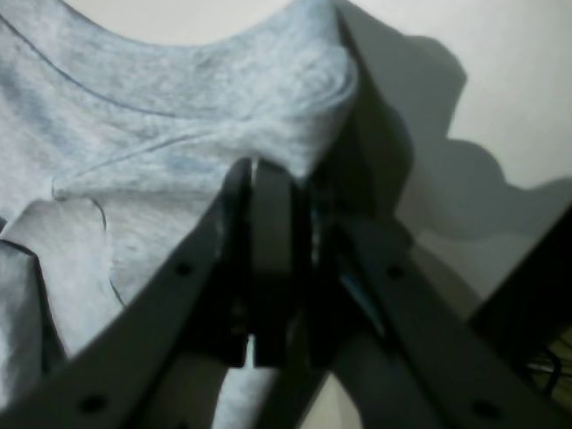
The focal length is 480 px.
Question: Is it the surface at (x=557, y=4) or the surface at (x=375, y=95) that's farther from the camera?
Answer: surface at (x=375, y=95)

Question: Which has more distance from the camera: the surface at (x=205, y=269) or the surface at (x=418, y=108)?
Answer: surface at (x=418, y=108)

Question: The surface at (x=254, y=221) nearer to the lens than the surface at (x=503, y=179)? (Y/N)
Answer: Y

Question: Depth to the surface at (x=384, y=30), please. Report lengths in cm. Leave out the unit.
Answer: 11.5

